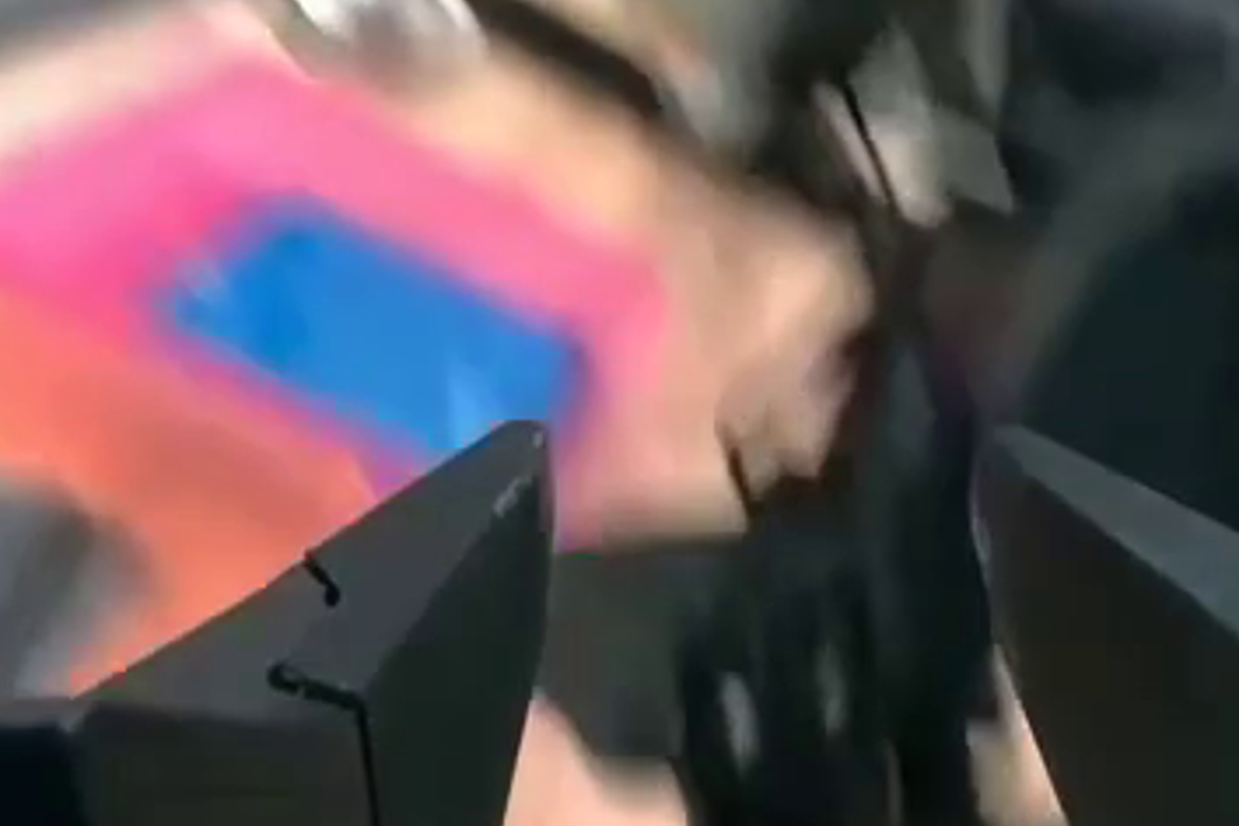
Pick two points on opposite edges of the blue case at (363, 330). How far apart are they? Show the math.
Physical span ≈ 16.7 cm
Opposite edges: (221, 254), (530, 419)
Span in the image = √((530 − 221)² + (419 − 254)²) = 350 px
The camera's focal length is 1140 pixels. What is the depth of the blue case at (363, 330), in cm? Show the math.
Depth = focal length × physical span / span in the image = 1140 × 16.7 / 350 = 54.4 cm
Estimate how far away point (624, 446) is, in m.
0.56
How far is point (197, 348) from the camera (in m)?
0.49
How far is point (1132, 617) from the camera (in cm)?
7.8
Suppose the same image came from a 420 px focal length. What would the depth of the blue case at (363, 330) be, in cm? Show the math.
Depth = focal length × physical span / span in the image = 420 × 16.7 / 350 = 20.0 cm
